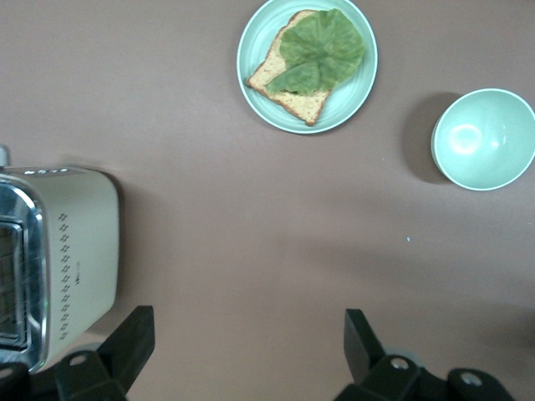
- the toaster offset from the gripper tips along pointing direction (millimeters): 222
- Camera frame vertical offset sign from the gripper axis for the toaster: up
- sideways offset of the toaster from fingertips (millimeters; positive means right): -242
